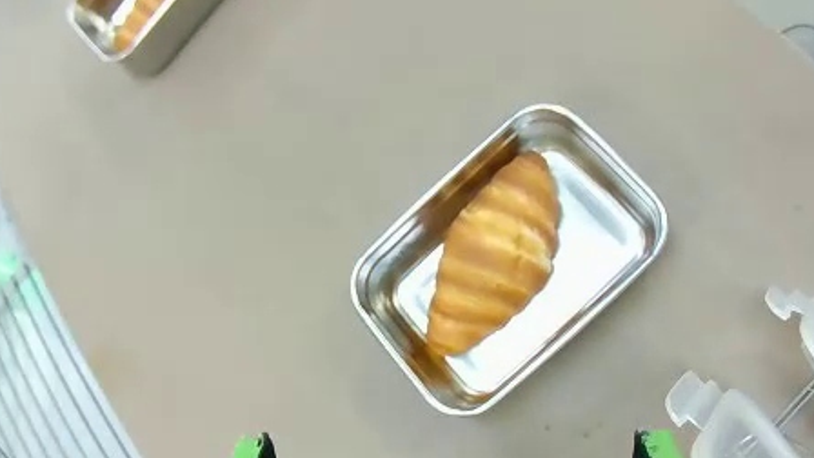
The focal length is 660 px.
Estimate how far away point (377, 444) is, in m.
0.47
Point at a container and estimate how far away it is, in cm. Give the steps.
Position in the image: (613, 229)
Edges: (438, 184), (573, 334)
Span in the image = sqrt((573 - 438)^2 + (334 - 184)^2) = 202 px
True span: about 13.6 cm
Distance = focal length * true span / span in the image = 660 * 13.6 / 202 = 44.4 cm
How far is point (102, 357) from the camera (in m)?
0.61
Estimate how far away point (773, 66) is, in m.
0.38
